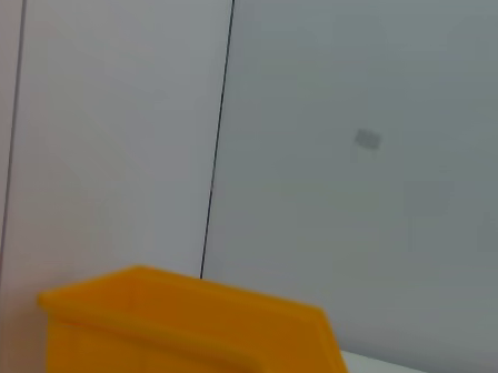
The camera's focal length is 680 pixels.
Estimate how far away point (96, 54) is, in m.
0.621
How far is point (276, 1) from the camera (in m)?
0.870
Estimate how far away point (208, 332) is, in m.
0.577
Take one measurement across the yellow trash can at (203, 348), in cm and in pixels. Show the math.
True size: about 23.1 cm
Endpoints: (46, 348), (338, 348)
Size in pixels = 338 - 46 = 292 px
